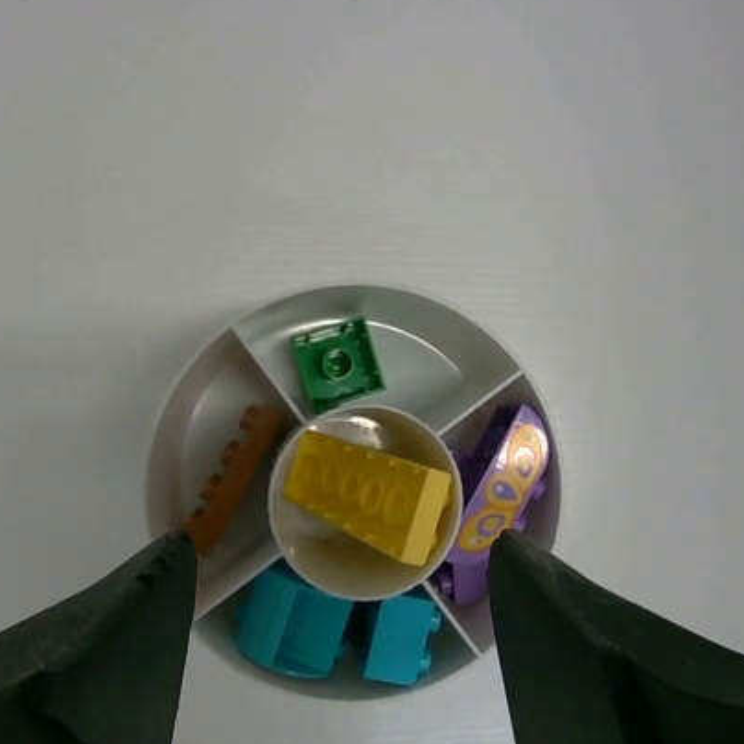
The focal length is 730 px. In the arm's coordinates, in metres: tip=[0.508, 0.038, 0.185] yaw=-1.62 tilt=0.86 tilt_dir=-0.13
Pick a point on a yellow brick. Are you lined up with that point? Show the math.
Yellow brick: at (382, 498)
Going straight down, the gripper lands at: (318, 509)
Gap right in the image ≈ 0.021 m
Gap up in the image ≈ 0.004 m
Image right, in the arm's axes = (cos(yaw), sin(yaw)) = (cos(-1.62), sin(-1.62)) = (-0.049, -0.999)
Image up, in the arm's axes = (-sin(yaw), cos(yaw)) = (0.999, -0.049)
Move = gap right · image right + gap up · image up = 0.021 · (-0.049, -0.999) + 0.004 · (0.999, -0.049) = (0.003, -0.021) m
New position = tip + move = (0.508, 0.038) + (0.003, -0.021) = (0.511, 0.017) m
Length of the move = √(0.003² + (-0.021)²) = 0.021 m
Lined up (within 0.02 m)? 0.021 ≥ 0.02, so no
